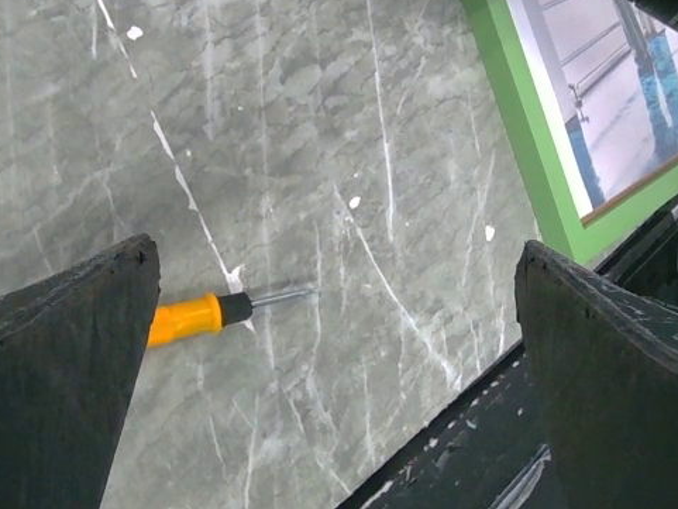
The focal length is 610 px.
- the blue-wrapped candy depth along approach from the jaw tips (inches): no blue-wrapped candy visible
